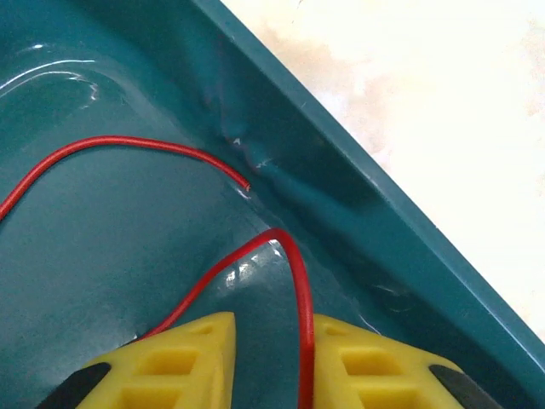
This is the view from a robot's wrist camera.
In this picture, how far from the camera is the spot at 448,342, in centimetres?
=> roughly 11.1 cm
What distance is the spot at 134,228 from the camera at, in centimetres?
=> roughly 12.8 cm
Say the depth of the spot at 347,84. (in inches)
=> roughly 6.2 in
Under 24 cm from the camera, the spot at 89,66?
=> yes
